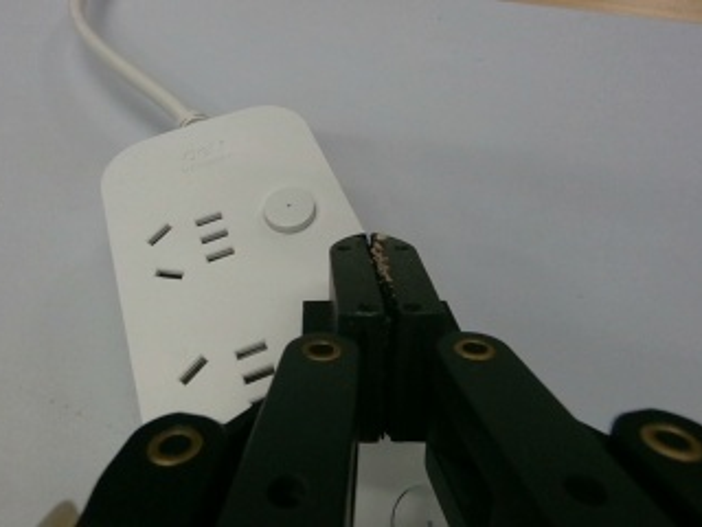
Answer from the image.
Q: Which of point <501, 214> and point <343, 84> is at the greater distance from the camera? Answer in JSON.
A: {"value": "point <343, 84>"}
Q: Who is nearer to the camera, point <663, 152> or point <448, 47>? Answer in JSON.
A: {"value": "point <663, 152>"}
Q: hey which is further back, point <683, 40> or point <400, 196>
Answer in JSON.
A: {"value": "point <683, 40>"}
